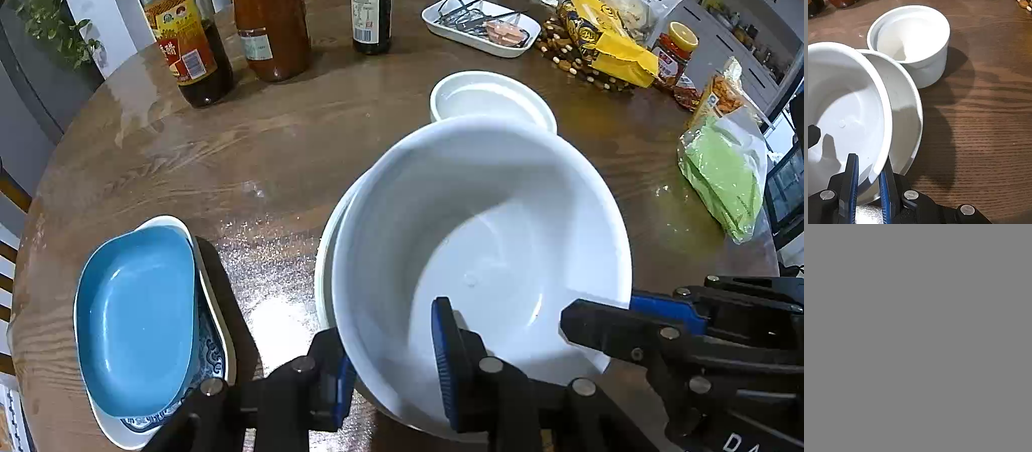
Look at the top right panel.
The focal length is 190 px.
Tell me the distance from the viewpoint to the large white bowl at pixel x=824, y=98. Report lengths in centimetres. 14.9 centimetres
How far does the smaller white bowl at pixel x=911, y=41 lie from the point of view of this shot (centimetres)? 20.3 centimetres
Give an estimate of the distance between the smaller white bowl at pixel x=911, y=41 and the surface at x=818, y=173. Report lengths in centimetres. 17.0 centimetres
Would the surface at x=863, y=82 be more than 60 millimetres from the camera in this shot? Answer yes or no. yes
